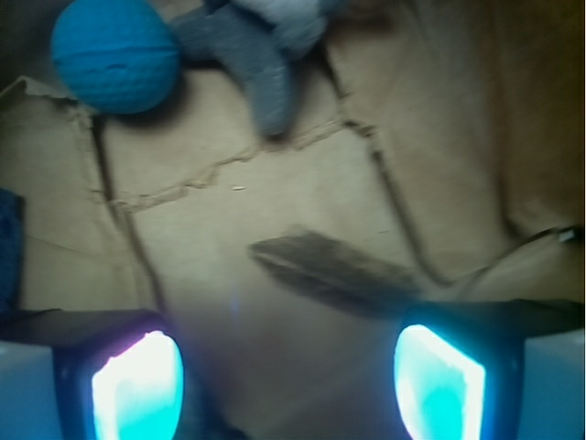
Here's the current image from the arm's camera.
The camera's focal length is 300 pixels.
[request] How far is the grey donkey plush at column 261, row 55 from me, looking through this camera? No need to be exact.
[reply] Roughly 10 cm.
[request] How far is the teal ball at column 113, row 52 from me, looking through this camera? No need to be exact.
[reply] Roughly 9 cm.
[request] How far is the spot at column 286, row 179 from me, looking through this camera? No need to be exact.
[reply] Roughly 12 cm.
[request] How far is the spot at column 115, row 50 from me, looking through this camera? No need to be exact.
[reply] Roughly 9 cm.
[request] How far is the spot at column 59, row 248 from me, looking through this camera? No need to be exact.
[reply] Roughly 11 cm.
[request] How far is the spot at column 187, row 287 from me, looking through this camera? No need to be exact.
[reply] Roughly 11 cm.
